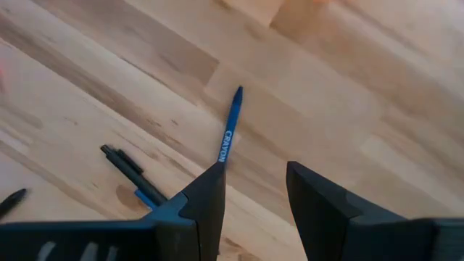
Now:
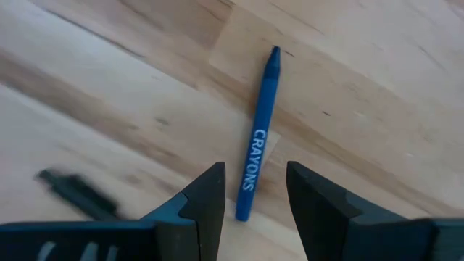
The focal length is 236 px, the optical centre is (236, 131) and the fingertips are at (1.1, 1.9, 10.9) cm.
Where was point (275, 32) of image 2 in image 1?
[241, 79]
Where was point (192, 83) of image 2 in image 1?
[194, 102]
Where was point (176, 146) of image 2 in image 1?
[180, 137]
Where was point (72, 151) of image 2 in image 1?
[120, 135]
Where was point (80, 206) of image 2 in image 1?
[120, 169]
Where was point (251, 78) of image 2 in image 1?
[226, 103]
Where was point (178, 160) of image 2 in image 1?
[181, 145]
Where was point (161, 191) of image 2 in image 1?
[169, 163]
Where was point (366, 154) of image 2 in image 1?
[291, 151]
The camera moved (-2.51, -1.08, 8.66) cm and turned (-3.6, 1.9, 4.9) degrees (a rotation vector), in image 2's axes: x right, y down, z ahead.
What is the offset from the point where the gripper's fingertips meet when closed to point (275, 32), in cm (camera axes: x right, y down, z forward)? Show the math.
Match in image 1: (241, 79)
Lens distortion: small
With the camera's turn undone = (241, 79) rotated by (3.6, -1.9, -4.9) degrees = (228, 63)
Shift in x = 228 - 275 = -47 px
Pixels from centre = 228 - 236 = -8 px
Depth = (focal length * move right - pixels from centre * move ahead) / shift = (236 * (-2.51) - (-8) * 8.66) / (-47) = (-592.36 - (-69.28)) / (-47) = -523.08 / (-47) = 11.1 cm
Right of the camera = (x - centre x) * depth / focal length = (275 - 236) * 11.1 / 236 = 1.8 cm
Down from the camera = (y - centre y) * depth / focal length = (32 - 131) * 11.1 / 236 = -4.7 cm
Offset = (right, down, depth) - fingertips = (1.8, -4.7, 11.1) - (1.1, 1.9, 10.9) = (0.7, -6.6, 0.2) cm
If I closed now, would that point be between the fingertips? no
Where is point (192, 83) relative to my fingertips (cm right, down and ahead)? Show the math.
Match in image 1: (194, 102)
Lens distortion: small, but the point shifts too little to triangulate reliably
Estimated depth: about 11.5 cm
Right of the camera = (x - centre x) * depth / focal length = (192 - 236) * 11.5 / 236 = -2.1 cm
Down from the camera = (y - centre y) * depth / focal length = (83 - 131) * 11.5 / 236 = -2.3 cm
Offset = (right, down, depth) - fingertips = (-2.1, -2.3, 11.5) - (1.1, 1.9, 10.9) = (-3.2, -4.2, 0.6) cm
If I closed now, would that point be between the fingertips? no
